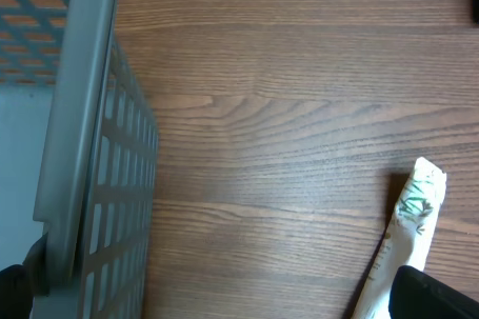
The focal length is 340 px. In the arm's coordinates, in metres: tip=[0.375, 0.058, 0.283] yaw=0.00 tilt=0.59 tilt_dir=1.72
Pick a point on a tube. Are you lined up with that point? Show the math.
Tube: at (407, 237)
Going straight down, the gripper lands at: (228, 227)
Gap right in the picture ≈ 0.176 m
Gap up in the picture ≈ -0.006 m
Picture right, in the arm's axes = (cos(yaw), sin(yaw)) = (cos(0.00), sin(0.00)) = (1.000, 0.000)
Picture up, in the arm's axes = (-sin(yaw), cos(yaw)) = (0.000, 1.000)
Move = gap right × picture right + gap up × picture up = 0.176 × (1.000, 0.000) + (-0.006) × (0.000, 1.000) = (0.176, -0.006) m
New position = tip + move = (0.375, 0.058) + (0.176, -0.006) = (0.551, 0.052) m
Length of the move = √(0.176² + (-0.006)²) = 0.176 m
Lined up (within 0.02 m)? 0.176 ≥ 0.02, so no
